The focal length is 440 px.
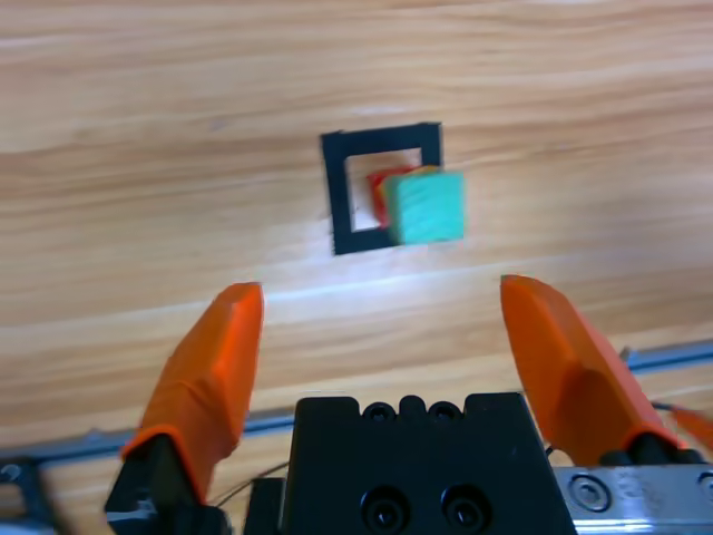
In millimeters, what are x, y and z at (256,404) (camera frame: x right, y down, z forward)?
(-93, 125, 411)

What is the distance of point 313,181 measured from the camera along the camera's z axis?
1.199 ft

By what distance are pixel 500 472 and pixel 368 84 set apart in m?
0.337

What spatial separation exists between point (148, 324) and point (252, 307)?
11.62 inches

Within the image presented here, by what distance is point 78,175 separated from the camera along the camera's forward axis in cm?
34.4

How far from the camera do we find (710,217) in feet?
1.369

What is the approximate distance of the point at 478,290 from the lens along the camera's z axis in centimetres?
40.8

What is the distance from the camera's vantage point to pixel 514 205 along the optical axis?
39.1cm

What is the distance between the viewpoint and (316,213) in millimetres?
373

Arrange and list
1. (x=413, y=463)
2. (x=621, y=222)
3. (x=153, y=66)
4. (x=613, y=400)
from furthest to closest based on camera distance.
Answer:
(x=621, y=222) → (x=153, y=66) → (x=613, y=400) → (x=413, y=463)

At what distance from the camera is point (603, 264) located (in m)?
0.417

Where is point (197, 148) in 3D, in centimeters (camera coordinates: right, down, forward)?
(-12.6, -9.8, 34.9)

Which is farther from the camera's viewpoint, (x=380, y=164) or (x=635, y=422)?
(x=380, y=164)

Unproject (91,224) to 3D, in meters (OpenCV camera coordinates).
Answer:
(-0.214, -0.038, 0.354)

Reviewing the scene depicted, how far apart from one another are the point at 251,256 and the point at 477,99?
23.2cm

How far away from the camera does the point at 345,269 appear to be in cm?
38.8

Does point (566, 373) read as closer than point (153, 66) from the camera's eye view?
Yes

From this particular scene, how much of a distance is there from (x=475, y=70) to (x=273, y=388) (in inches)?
12.96

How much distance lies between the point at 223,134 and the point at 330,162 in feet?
0.288

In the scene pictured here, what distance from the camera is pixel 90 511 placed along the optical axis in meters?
0.419

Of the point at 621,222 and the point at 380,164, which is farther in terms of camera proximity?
the point at 621,222

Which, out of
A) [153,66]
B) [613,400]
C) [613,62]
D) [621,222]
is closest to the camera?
[613,400]

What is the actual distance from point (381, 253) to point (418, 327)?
0.262 feet
